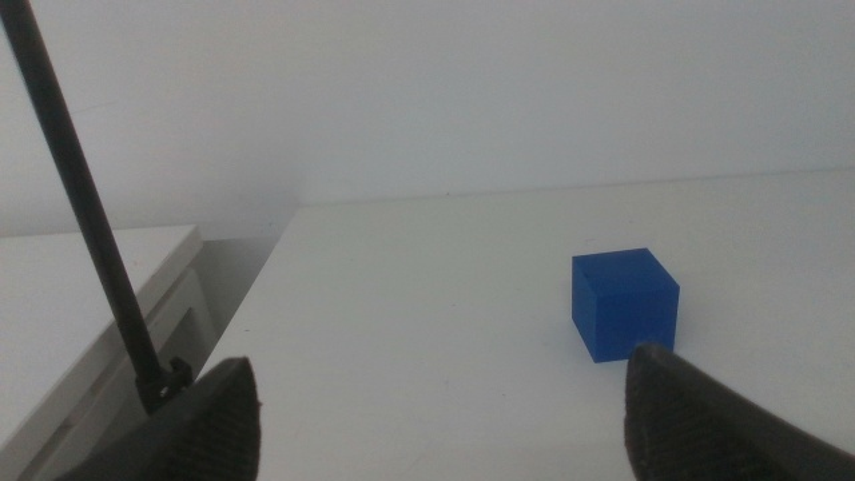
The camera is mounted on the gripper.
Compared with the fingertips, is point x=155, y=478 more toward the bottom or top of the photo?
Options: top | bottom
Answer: bottom
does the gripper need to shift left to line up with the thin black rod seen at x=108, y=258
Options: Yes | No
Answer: Yes
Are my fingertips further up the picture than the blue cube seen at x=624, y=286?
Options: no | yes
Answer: no
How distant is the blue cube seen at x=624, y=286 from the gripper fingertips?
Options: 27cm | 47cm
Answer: 27cm
